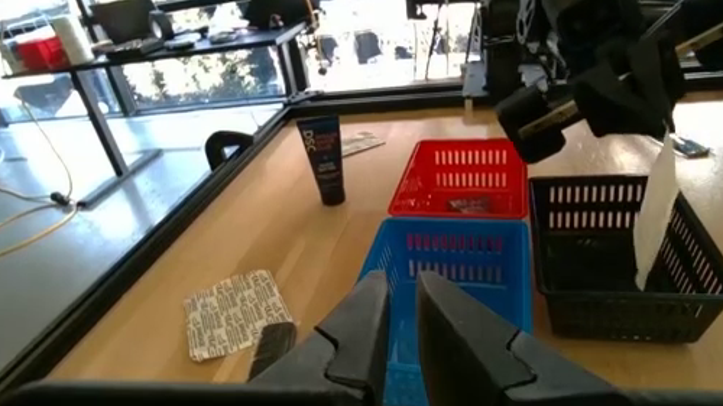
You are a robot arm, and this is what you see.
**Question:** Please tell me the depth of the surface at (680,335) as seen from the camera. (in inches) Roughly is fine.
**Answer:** 12 inches.

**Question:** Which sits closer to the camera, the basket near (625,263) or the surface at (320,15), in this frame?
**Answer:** The basket near (625,263), it seems.

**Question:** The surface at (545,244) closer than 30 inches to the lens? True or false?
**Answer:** True

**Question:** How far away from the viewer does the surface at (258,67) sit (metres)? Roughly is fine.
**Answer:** 3.42 metres from the camera.

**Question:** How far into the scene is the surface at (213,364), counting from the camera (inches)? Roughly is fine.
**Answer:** Around 14 inches.

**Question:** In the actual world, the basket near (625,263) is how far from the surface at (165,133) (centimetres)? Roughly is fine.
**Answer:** Roughly 363 centimetres in a straight line.

